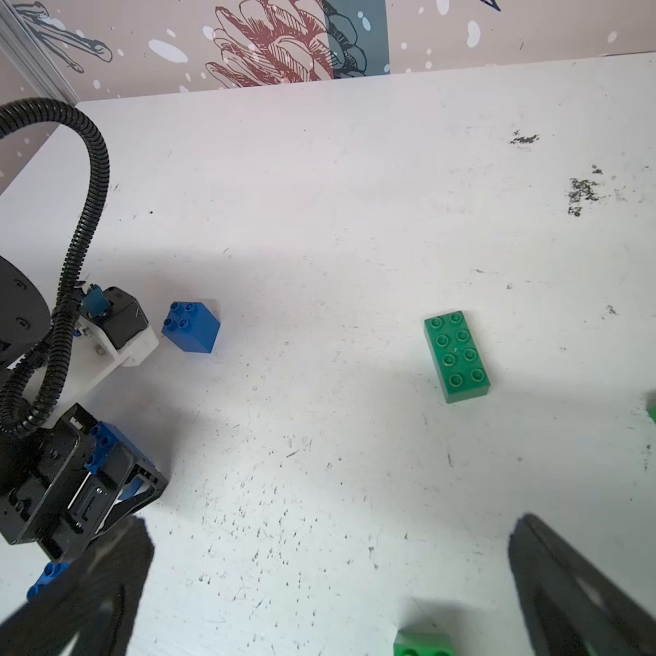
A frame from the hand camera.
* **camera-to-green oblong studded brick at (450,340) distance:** 29.5 centimetres.
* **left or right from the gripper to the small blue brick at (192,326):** Left.
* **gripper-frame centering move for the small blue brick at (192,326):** Left: 12.7 centimetres / down: 6.4 centimetres.
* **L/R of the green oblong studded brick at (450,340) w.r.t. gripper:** Right.
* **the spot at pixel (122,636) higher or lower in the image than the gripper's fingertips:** Lower.
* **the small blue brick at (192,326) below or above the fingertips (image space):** Above.
